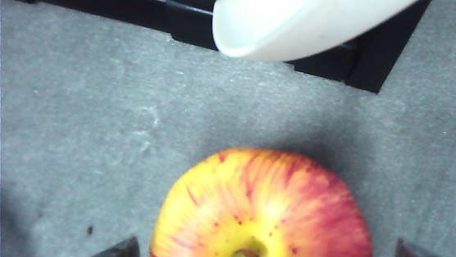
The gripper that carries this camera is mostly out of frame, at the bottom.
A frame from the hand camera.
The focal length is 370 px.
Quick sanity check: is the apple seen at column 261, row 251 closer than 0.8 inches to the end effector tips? no
